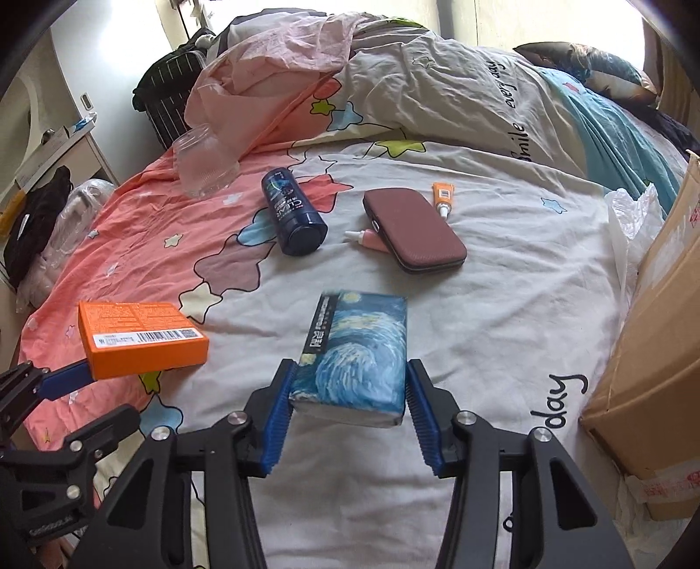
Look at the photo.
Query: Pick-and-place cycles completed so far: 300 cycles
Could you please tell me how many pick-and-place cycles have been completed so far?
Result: So far, 300 cycles have been completed.
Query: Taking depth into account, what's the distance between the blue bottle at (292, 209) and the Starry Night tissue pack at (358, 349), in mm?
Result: 166
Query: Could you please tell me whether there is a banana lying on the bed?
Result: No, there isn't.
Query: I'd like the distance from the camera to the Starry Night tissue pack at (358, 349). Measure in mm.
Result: 109
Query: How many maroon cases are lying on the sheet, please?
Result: One maroon case.
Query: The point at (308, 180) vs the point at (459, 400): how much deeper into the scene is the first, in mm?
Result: 158
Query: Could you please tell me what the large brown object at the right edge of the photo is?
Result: It is a cardboard box.
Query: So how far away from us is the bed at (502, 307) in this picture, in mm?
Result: 173
